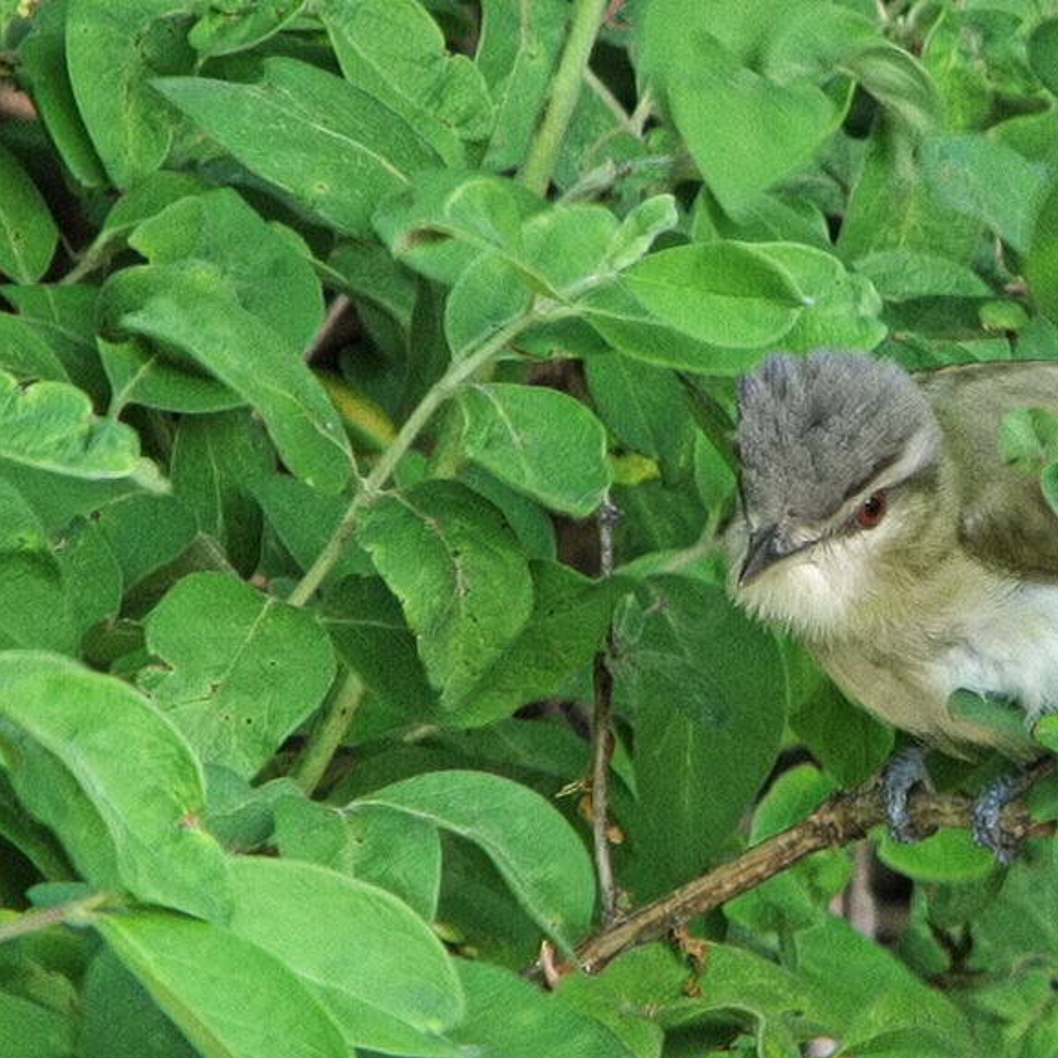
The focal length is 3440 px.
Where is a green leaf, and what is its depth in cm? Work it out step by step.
Location: (694, 723)
Opposite edges: (679, 881), (701, 584)
Size in the image = sqrt((701 - 679)^2 + (881 - 584)^2) = 298 px
Physical size: about 2.5 cm
Distance from the camera = focal length * physical size / size in the image = 3440 * 2.5 / 298 = 28.9 cm
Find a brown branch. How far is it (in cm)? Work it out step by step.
Location: (778, 859)
Opposite edges: (576, 950), (1020, 804)
Size in the image = sqrt((1020 - 576)^2 + (950 - 804)^2) = 467 px
Physical size: about 3.9 cm
Distance from the camera = focal length * physical size / size in the image = 3440 * 3.9 / 467 = 28.7 cm
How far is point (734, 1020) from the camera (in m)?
0.278
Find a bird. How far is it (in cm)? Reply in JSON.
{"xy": [934, 547], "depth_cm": 34.5}
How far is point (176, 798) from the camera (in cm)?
20.7
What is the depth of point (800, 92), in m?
0.243
